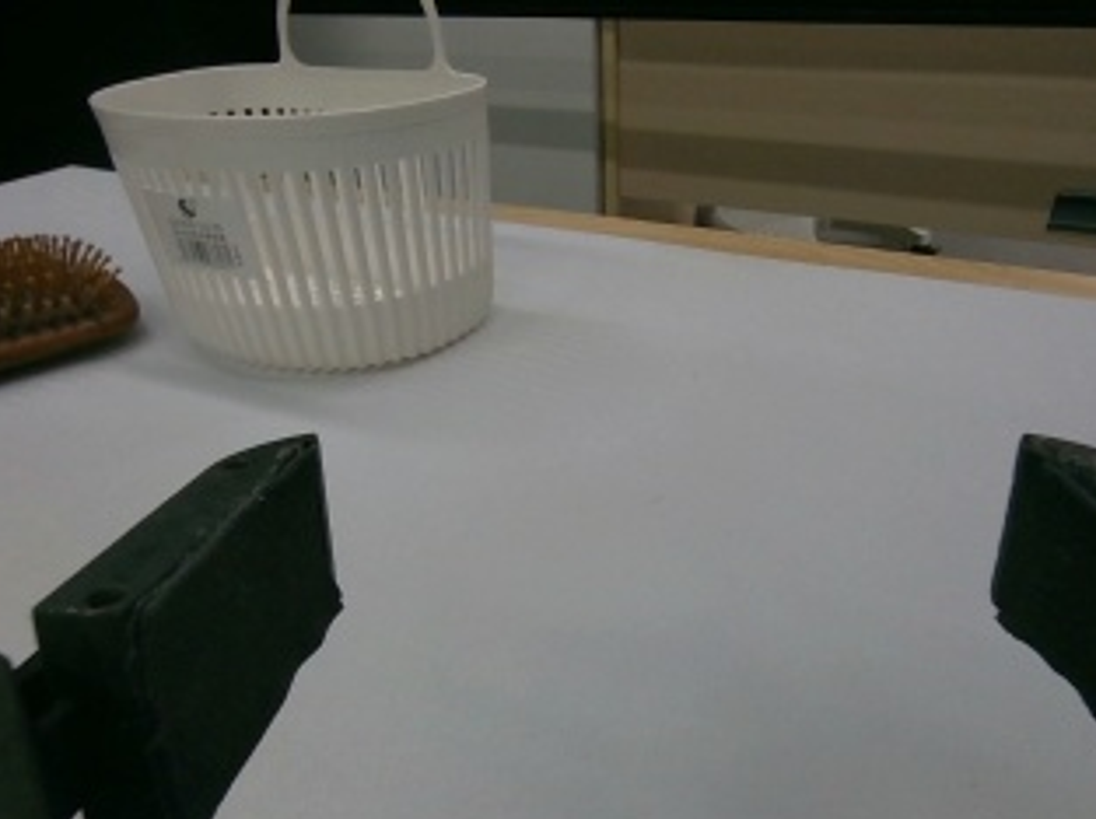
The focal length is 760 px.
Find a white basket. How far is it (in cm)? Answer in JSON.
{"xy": [302, 169], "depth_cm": 26.0}
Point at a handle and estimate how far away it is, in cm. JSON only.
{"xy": [288, 57], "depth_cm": 35.7}
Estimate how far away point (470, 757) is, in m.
0.161
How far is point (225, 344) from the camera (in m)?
0.306
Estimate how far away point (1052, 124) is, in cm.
118.2
